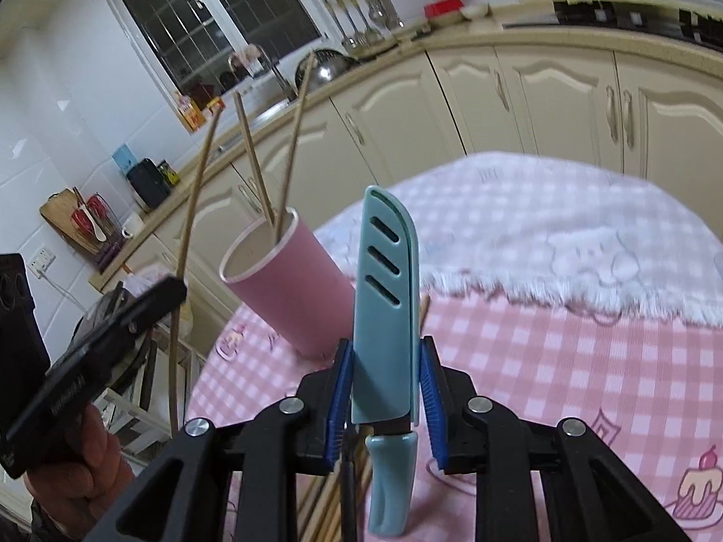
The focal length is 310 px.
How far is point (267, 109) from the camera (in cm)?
140.8
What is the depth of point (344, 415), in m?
0.09
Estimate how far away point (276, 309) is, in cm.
22.8
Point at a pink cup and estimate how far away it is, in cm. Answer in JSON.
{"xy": [291, 283], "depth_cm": 22.1}
